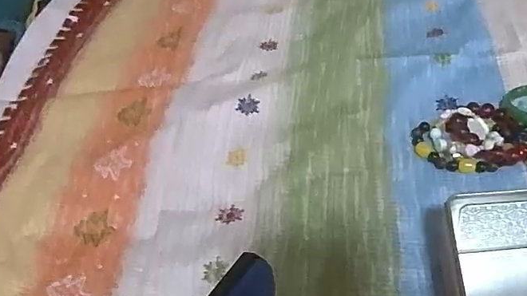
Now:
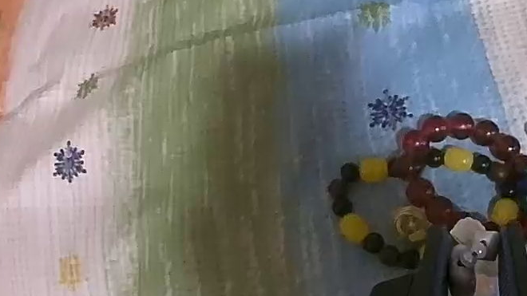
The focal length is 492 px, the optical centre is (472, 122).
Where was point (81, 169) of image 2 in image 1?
[256, 110]
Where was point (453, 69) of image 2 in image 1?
[484, 87]
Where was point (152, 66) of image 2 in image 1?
[307, 68]
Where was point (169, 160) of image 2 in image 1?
[316, 112]
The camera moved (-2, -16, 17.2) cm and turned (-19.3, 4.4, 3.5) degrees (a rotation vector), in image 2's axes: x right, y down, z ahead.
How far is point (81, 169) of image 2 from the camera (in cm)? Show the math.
Same point in image 1: (256, 110)
Lens distortion: too large to triangulate
Estimated depth ≈ 20.6 cm
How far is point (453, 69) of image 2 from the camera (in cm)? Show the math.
Same point in image 1: (484, 87)
Lens distortion: small
With the camera's turn undone = (484, 87) rotated by (19.3, -4.4, -3.5) degrees = (437, -90)
Parallax in y = -90 - 69 = -159 px
Pixels from centre = -90 - 122 = -212 px
Depth = (focal length · move down - pixels from centre · move ahead) / parallax = (492 · (-16) - (-212) · 17.2) / (-159) = (-7872 - (-3646.4)) / (-159) = -4225.6 / (-159) = 26.6 cm
